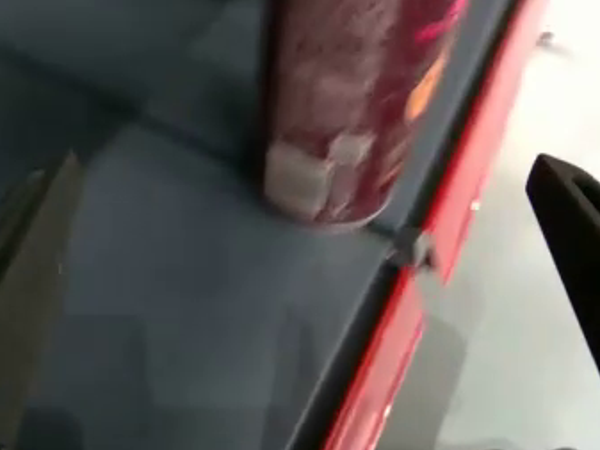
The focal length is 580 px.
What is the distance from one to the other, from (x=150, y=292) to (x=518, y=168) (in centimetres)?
141.5

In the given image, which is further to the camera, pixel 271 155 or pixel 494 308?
pixel 494 308

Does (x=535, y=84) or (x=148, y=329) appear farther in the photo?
(x=535, y=84)

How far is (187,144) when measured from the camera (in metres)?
0.272

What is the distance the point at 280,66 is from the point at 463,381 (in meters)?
1.196

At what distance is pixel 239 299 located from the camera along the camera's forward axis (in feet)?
0.766

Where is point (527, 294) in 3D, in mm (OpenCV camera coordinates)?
(522, 159, 1397)

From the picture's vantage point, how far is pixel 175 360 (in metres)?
0.218

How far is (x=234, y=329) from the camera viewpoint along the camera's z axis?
226 mm

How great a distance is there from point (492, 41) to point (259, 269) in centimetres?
19.0

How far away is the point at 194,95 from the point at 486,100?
0.148 meters

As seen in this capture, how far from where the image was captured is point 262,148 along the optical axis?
234 millimetres

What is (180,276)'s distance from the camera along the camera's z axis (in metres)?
0.236

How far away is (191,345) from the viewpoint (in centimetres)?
22.2

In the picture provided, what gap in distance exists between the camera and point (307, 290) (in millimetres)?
238

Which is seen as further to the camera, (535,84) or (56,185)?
(535,84)

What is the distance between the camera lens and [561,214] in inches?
4.57

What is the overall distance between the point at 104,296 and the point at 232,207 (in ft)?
0.214

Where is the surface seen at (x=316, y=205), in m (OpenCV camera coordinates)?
(0.006, -0.008, 0.237)

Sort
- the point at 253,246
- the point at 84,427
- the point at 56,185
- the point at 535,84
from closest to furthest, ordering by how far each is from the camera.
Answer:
the point at 56,185, the point at 84,427, the point at 253,246, the point at 535,84

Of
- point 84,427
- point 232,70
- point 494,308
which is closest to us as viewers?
point 84,427

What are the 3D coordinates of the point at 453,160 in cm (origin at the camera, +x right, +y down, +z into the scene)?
(7.2, -3.1, 28.2)

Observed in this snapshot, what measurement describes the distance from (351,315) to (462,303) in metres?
1.166
